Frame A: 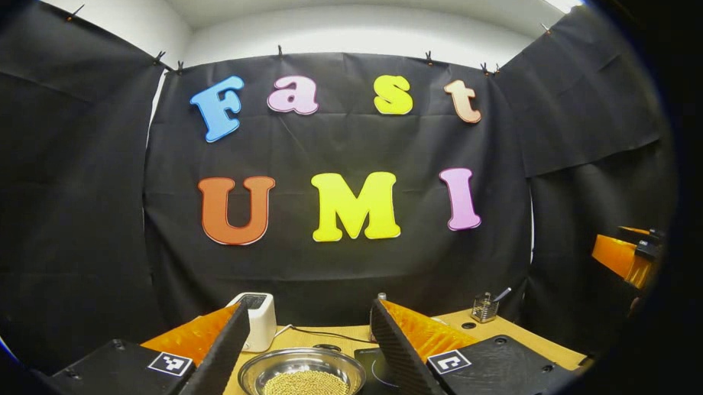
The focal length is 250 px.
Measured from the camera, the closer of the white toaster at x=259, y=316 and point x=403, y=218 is the white toaster at x=259, y=316.
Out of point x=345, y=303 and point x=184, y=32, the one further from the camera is point x=184, y=32.
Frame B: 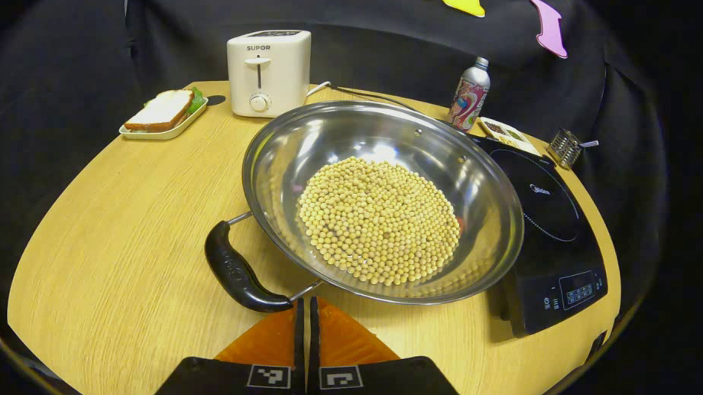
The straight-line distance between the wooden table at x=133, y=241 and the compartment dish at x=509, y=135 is 70.6 centimeters.
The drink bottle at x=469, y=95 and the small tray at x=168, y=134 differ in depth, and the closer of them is the small tray.
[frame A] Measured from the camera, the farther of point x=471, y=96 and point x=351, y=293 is point x=471, y=96.
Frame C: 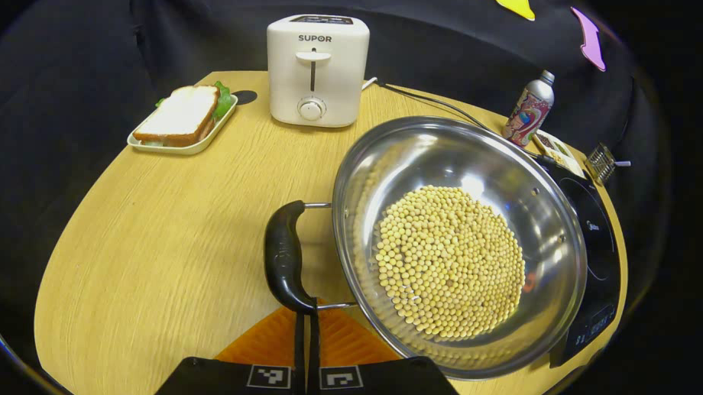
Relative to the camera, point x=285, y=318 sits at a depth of 11.3 centimeters.
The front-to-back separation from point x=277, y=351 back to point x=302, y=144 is 20.1 centimeters.
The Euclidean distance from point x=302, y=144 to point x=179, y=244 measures 18.8 centimeters.
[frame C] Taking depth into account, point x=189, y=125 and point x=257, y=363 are 27.8 centimeters apart.
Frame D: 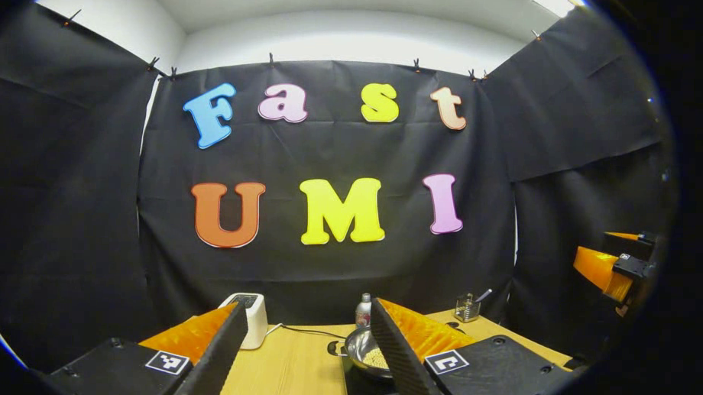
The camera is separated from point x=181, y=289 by 76.3 centimeters.
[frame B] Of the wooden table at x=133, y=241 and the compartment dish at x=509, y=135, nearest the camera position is the wooden table.
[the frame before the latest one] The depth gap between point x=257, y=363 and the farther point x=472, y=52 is 38.0 centimeters.
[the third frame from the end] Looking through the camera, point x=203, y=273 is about 17.1 centimeters away.
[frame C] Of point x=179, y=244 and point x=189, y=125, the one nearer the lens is point x=179, y=244.
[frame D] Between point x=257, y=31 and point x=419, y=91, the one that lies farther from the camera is point x=257, y=31.
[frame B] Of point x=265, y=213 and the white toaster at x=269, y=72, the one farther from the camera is the white toaster at x=269, y=72.
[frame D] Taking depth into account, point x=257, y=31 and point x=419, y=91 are 133.5 centimeters apart.
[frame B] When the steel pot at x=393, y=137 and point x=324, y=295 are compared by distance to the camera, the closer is point x=324, y=295.
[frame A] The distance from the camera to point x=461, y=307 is 85.6 centimeters.
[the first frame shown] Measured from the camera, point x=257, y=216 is 86.0 centimeters away.
